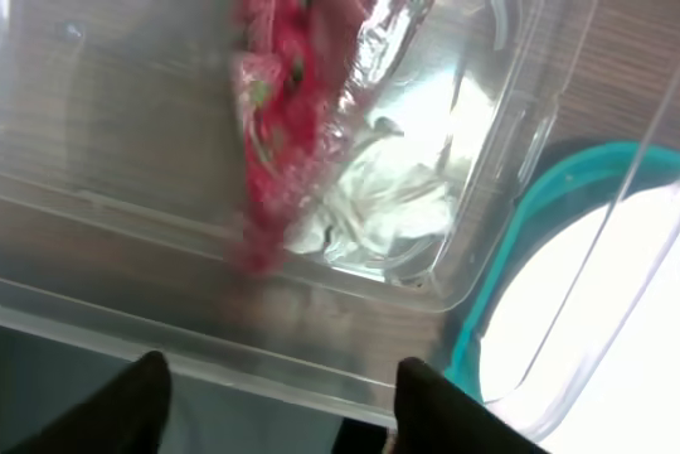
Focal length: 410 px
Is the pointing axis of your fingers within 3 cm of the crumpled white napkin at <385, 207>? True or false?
False.
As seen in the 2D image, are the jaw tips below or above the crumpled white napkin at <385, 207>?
Below.
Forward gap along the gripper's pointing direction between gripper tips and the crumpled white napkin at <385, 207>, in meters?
About 0.083 m.
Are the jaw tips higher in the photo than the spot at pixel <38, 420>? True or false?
True.
